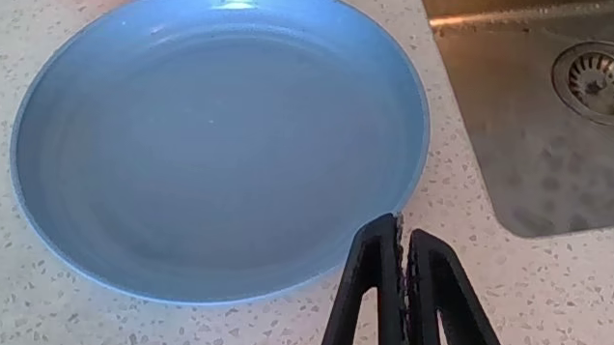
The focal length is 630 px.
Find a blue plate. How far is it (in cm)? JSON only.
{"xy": [221, 129], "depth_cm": 32.3}
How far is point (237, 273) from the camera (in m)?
0.28
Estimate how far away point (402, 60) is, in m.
0.32
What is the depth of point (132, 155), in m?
0.31
